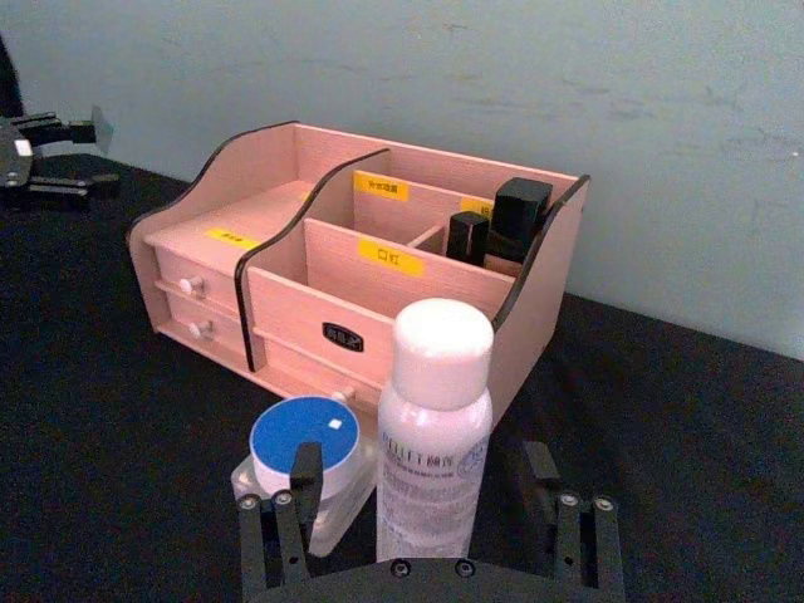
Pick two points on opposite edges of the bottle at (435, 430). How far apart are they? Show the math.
Real size ≈ 4.0 cm
Edge pixels: (378, 429), (488, 431)
Size in pixels = √((488 - 378)² + (431 - 429)²) = 110 px
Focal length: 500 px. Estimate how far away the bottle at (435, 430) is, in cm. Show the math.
Distance = focal length · real size / size in pixels = 500 · 4.0 / 110 = 18.2 cm
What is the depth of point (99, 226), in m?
0.582
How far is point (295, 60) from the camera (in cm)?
54.2
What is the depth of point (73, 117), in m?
0.814
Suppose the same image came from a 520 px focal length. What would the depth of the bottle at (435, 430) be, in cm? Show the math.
Distance = focal length · real size / size in pixels = 520 · 4.0 / 110 = 18.9 cm
